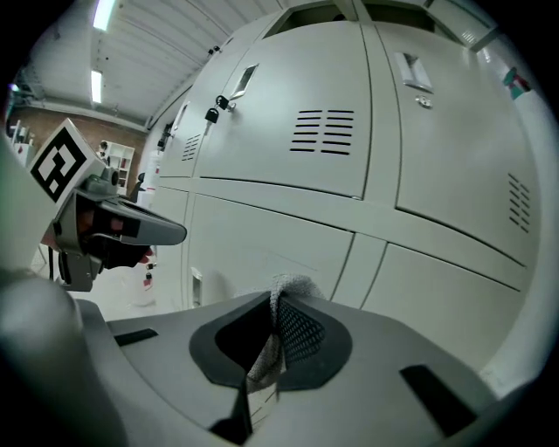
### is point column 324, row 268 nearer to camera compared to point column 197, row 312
no

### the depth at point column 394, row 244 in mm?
95 millimeters

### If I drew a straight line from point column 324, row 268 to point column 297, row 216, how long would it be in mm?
60 millimeters

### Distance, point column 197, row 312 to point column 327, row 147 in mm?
176 millimeters

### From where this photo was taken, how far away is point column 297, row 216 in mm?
137 millimeters

